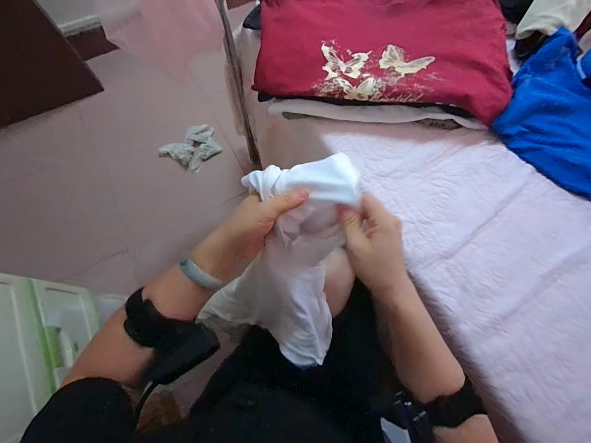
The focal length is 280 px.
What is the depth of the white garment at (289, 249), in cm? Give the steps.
Opposite edges: (347, 155), (284, 357)
Physical span ~ 29.2 cm
Span in the image = sqrt((347 - 284)**2 + (357 - 155)**2) = 212 px
Distance from the camera = focal length * physical span / span in the image = 280 * 29.2 / 212 = 38.6 cm
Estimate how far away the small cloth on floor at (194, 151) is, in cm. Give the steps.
Opposite edges: (161, 157), (209, 125)
Physical span ~ 22.9 cm
Span in the image = sqrt((209 - 161)**2 + (157 - 125)**2) = 58 px
Distance from the camera = focal length * physical span / span in the image = 280 * 22.9 / 58 = 110.6 cm
